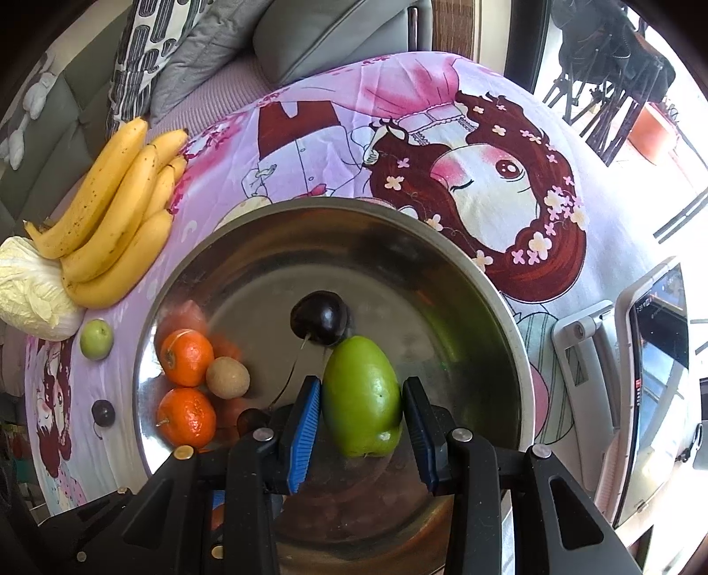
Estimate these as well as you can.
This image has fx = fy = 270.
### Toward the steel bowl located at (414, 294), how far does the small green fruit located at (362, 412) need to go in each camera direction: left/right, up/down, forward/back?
2.8 centimeters to the right, 4.8 centimeters up, 4.0 centimeters forward

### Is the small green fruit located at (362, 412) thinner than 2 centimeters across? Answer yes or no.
no

